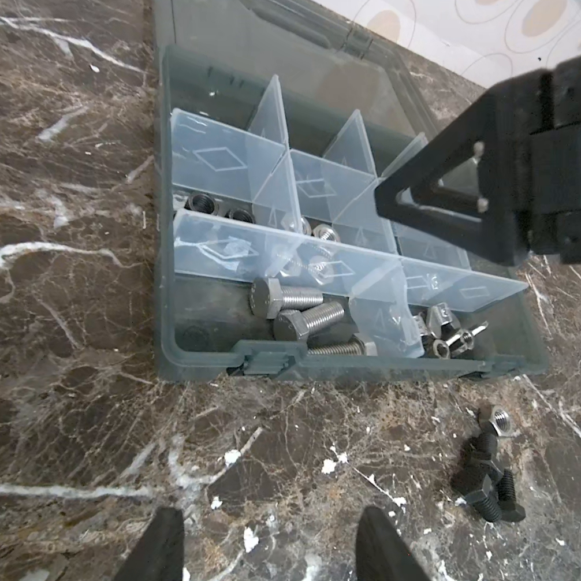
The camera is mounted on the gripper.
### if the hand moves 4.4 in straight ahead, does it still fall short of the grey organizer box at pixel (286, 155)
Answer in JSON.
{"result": true}

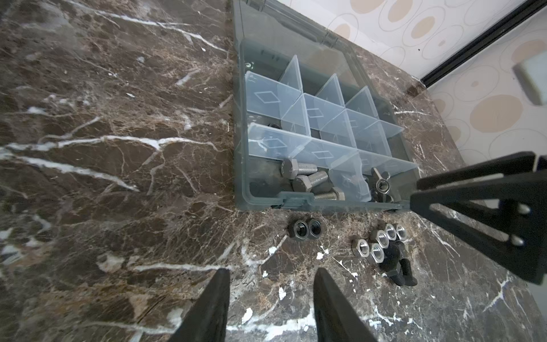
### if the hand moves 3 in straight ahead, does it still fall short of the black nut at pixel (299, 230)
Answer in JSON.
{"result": true}

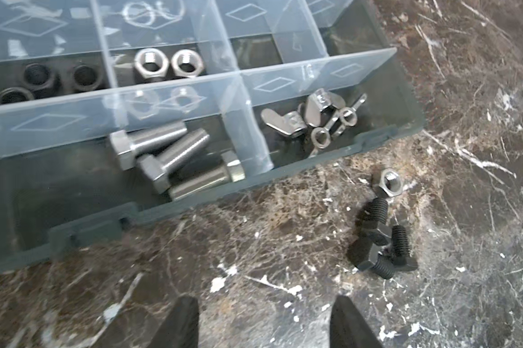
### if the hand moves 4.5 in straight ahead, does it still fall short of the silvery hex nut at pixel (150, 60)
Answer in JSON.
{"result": true}

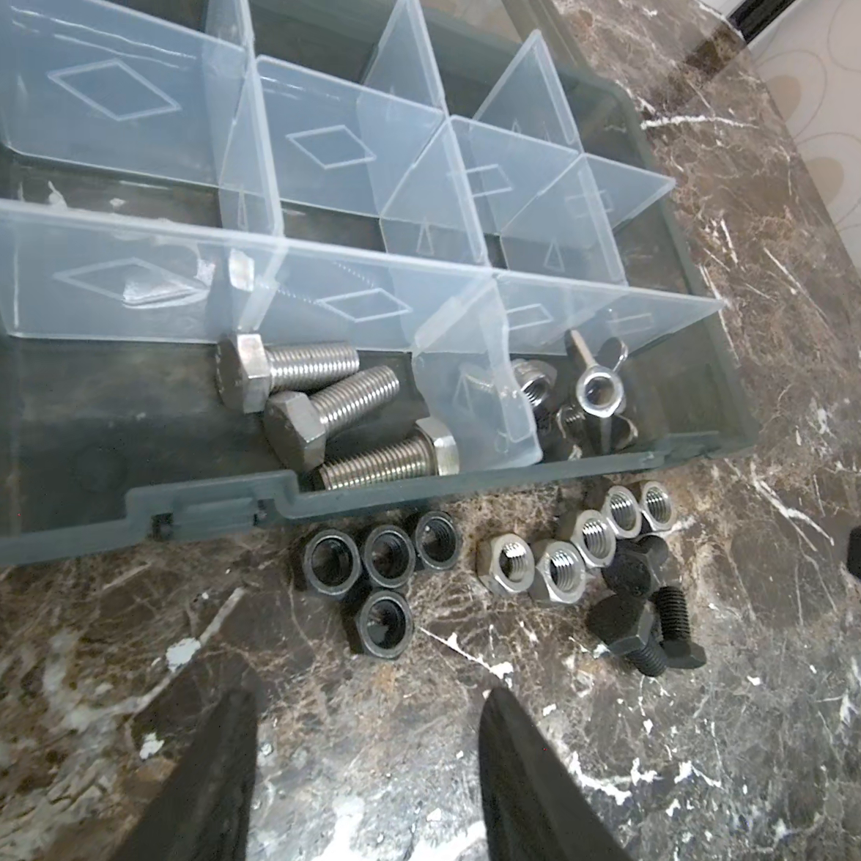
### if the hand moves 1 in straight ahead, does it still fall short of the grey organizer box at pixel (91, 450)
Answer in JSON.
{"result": true}

